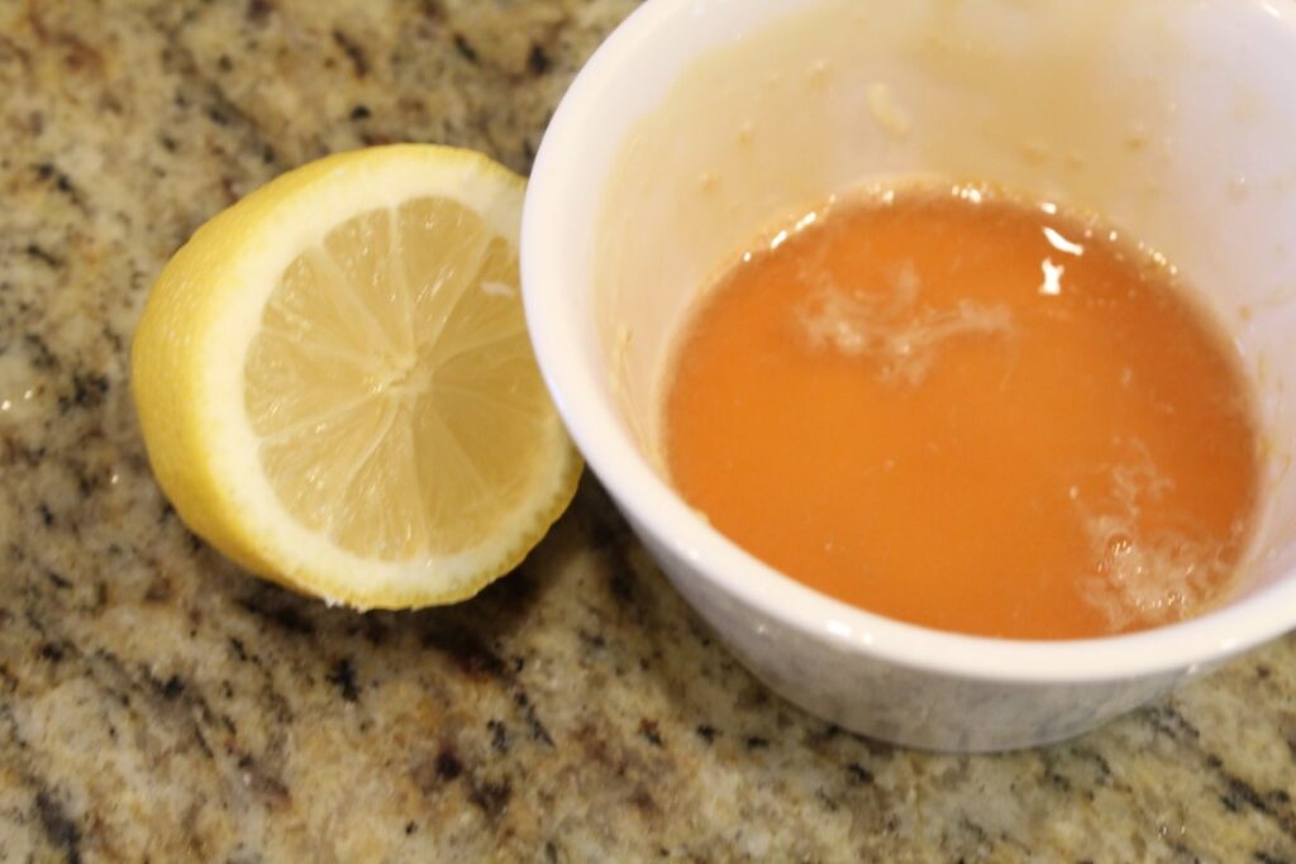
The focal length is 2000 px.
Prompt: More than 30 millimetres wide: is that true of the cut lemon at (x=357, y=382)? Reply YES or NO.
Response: YES

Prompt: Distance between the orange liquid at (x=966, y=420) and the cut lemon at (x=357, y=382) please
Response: 7.7 centimetres

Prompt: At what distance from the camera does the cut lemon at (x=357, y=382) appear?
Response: 25.1 centimetres

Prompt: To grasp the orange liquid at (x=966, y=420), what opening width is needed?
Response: 7.5 centimetres

